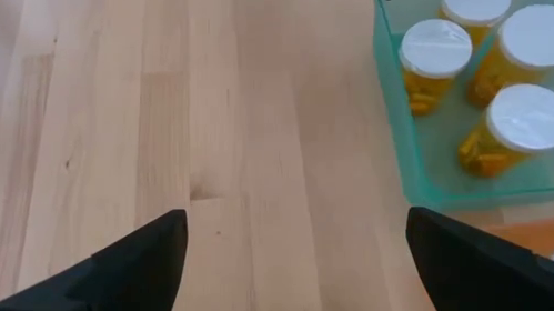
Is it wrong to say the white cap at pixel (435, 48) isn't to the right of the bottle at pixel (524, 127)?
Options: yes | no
no
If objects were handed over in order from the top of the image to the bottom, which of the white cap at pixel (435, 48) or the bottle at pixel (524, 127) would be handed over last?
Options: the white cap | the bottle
the bottle
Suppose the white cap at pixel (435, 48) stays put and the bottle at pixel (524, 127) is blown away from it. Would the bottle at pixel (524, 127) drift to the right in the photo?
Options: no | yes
yes
